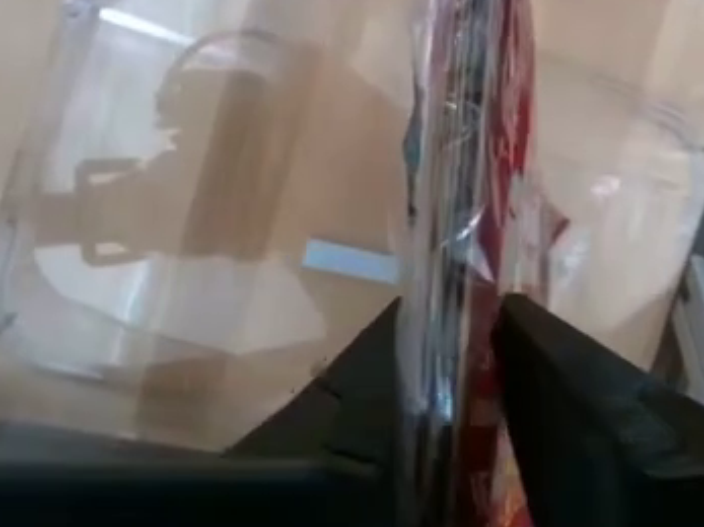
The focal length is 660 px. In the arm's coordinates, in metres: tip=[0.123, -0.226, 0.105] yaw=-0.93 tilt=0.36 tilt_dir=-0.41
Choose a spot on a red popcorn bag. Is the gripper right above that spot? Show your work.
Red popcorn bag: pixel (467, 207)
Where the gripper would land: (321, 214)
Offset right in the image ~ -0.004 m
Offset up in the image ~ 0.023 m
Image right, in the arm's axes = (cos(yaw), sin(yaw)) = (cos(-0.93), sin(-0.93)) = (0.598, -0.802)
Image up, in the arm's axes = (-sin(yaw), cos(yaw)) = (0.802, 0.598)
Move = offset right * image right + offset up * image up = -0.004 * (0.598, -0.802) + 0.023 * (0.802, 0.598) = (0.016, 0.017) m
New position = tip + move = (0.123, -0.226) + (0.016, 0.017) = (0.139, -0.209) m
Distance to move = sqrt(0.016**2 + 0.017**2) = 0.023 m
Lined up (within 0.02 m)? 0.023 >= 0.02, so no
